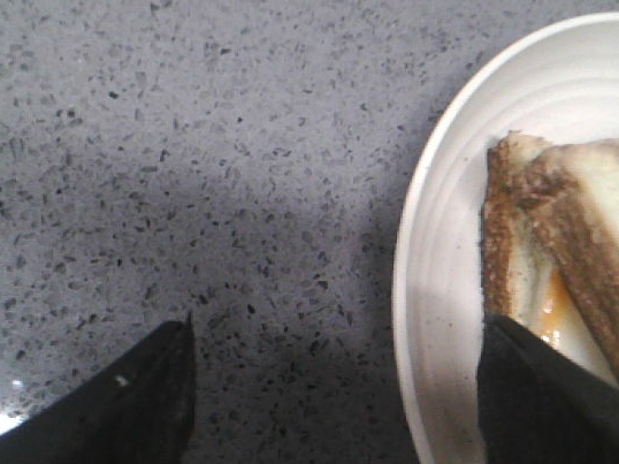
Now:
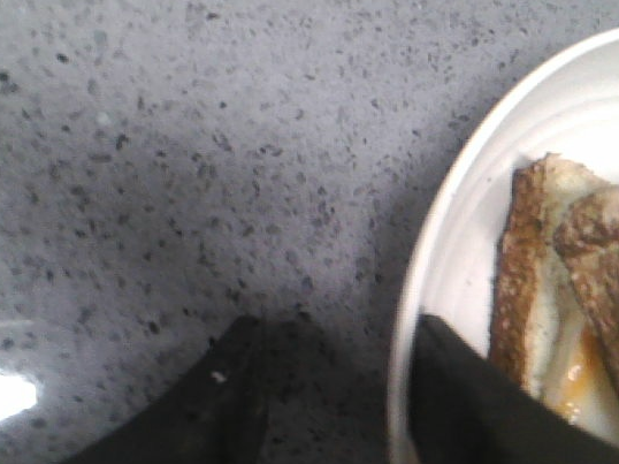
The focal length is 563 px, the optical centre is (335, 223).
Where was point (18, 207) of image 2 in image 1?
[91, 211]
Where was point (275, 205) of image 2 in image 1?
[288, 195]
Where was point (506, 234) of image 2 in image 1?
[486, 203]
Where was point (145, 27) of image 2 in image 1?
[173, 65]
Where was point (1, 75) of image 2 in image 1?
[69, 112]
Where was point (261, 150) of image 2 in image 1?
[274, 152]
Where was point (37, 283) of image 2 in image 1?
[109, 268]
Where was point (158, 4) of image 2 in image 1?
[181, 46]
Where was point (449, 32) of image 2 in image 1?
[420, 43]
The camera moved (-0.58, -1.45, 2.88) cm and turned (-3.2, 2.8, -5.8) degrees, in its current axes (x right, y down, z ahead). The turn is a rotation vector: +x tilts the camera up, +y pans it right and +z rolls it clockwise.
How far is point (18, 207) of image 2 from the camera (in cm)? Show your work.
Match in image 1: (91, 211)
Lens distortion: small
With the camera's turn undone = (91, 211) rotated by (3.2, -2.8, 5.8) degrees = (61, 152)
Disparity in y = 152 − 207 = -55 px
Pixels from centre = 152 − 223 = -71 px
Depth = (focal length × move down − pixels from centre × move ahead) / disparity = (563 × (-1.45) − (-71) × 2.88) / (-55) = (-816.35 − (-204.48)) / (-55) = -611.87 / (-55) = 11.1 cm
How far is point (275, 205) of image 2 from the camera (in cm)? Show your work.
Match in image 1: (288, 195)
Lens distortion: small
With the camera's turn undone = (288, 195) rotated by (3.2, -2.8, 5.8) degrees = (265, 157)
Disparity in y = 157 − 205 = -48 px
Pixels from centre = 157 − 223 = -66 px
Depth = (focal length × move down − pixels from centre × move ahead) / disparity = (563 × (-1.45) − (-66) × 2.88) / (-48) = (-816.35 − (-190.08)) / (-48) = -626.27 / (-48) = 13.0 cm
